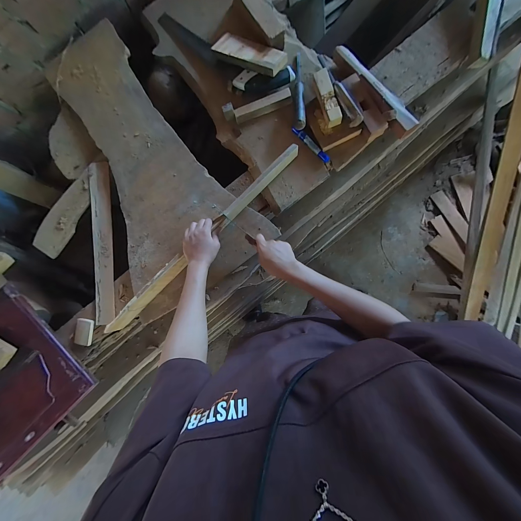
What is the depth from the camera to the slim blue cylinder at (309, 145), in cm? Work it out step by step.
Edges: (293, 127), (329, 163)
True size across the line of sight: about 13.6 cm
Size in pixels = sqrt((329 - 293)^2 + (163 - 127)^2) = 51 px
Focal length: about 220 px
Depth = focal length * true size / size in pixels = 220 * 13.6 / 51 = 58.7 cm
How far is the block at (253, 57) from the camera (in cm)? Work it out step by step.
Edges: (214, 43), (284, 67)
True size across the line of sight: about 20.2 cm
Size in pixels = sqrt((284 - 214)^2 + (67 - 43)^2) = 74 px
Depth = focal length * true size / size in pixels = 220 * 20.2 / 74 = 60.1 cm
